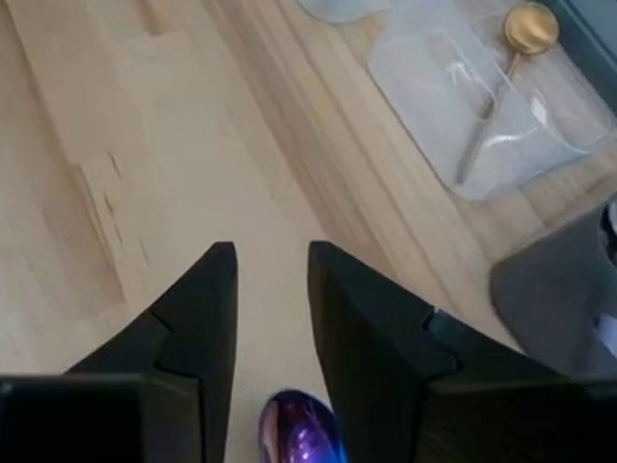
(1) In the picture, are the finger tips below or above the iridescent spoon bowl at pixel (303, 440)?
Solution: The finger tips appear above the iridescent spoon bowl at pixel (303, 440) in the picture.
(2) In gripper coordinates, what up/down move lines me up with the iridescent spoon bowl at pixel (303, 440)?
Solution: Shift 11.7 centimeters down.
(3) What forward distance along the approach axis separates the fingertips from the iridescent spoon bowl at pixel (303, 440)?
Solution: 6.6 centimeters ahead.
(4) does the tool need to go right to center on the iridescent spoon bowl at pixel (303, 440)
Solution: yes
